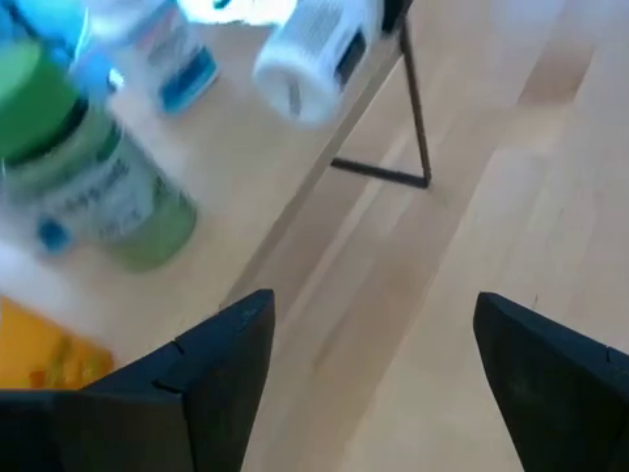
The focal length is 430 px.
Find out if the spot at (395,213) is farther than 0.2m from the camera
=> Yes.
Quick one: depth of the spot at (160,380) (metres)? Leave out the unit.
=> 0.062
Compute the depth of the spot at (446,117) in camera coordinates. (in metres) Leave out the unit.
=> 0.419
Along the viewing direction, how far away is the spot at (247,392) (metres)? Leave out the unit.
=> 0.083
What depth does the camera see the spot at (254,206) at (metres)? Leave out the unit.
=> 0.221
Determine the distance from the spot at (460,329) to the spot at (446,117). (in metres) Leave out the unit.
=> 0.224
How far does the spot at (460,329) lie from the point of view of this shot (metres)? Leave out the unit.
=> 0.297
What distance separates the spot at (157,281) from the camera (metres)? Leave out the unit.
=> 0.211
